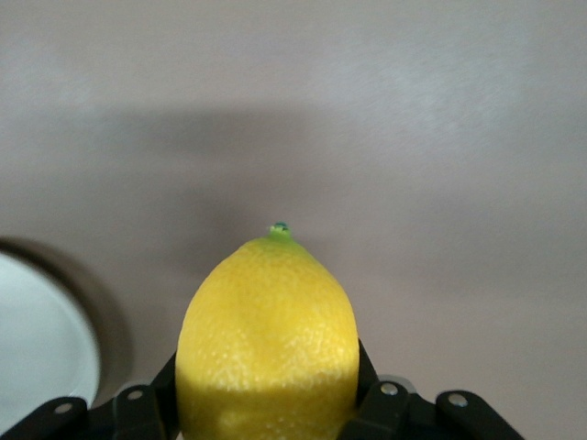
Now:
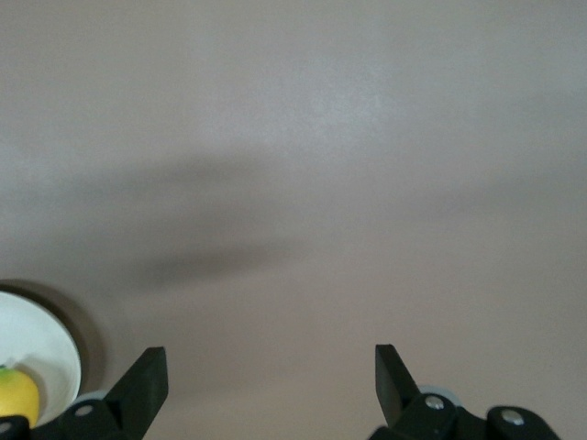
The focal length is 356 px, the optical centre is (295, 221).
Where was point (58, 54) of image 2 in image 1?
out of view
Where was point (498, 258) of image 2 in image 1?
out of view
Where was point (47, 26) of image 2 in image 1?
out of view
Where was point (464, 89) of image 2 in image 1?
out of view
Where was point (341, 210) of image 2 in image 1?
[491, 232]
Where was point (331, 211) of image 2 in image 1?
[475, 231]
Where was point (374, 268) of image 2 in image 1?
[515, 323]
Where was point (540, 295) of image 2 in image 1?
out of view
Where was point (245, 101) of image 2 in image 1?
[385, 35]
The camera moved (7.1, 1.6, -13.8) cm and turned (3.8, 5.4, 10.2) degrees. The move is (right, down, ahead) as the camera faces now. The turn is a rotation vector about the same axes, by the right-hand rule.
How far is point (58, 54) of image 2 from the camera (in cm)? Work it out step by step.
In image 1: out of view, so can't triangulate
Depth ≈ 36.2 cm
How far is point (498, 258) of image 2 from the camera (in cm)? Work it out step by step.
In image 1: out of view, so can't triangulate
Depth ≈ 45.1 cm
